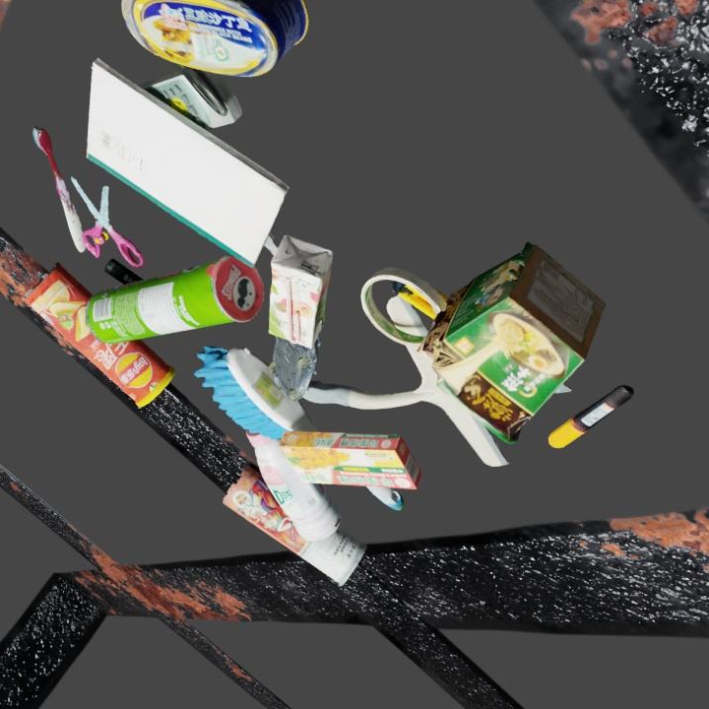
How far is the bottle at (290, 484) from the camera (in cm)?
123.2
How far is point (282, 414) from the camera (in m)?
1.105
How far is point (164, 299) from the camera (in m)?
0.986
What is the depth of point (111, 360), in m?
1.179
